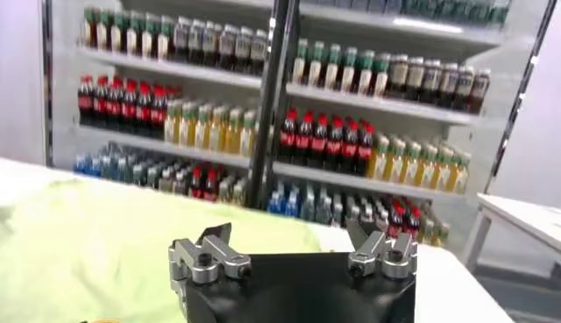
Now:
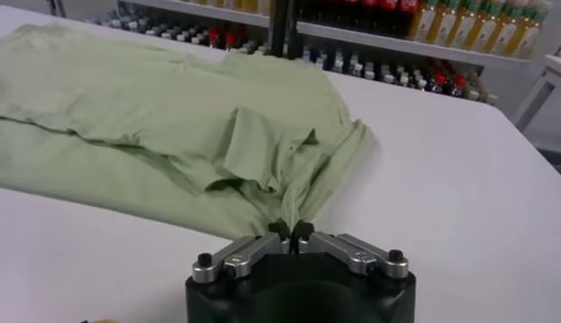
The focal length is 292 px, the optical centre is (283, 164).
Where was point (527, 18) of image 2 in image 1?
[456, 164]
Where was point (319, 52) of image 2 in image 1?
[291, 185]
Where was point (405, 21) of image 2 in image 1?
[363, 165]
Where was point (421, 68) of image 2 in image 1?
[381, 199]
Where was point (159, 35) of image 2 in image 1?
[146, 171]
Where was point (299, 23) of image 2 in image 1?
[275, 164]
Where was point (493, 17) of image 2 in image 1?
[430, 162]
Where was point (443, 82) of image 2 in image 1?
[402, 213]
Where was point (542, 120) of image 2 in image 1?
[492, 241]
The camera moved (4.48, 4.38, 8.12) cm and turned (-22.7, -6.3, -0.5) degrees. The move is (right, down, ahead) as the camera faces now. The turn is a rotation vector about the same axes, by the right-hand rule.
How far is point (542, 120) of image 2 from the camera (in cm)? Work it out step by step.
Same point in image 1: (492, 241)
Lens distortion: small
With the camera's turn undone = (492, 241) rotated by (22.7, 6.3, 0.5) degrees = (538, 127)
Shift in y = 127 − 120 = 7 px, too small to triangulate
Depth by eye ≈ 184.9 cm
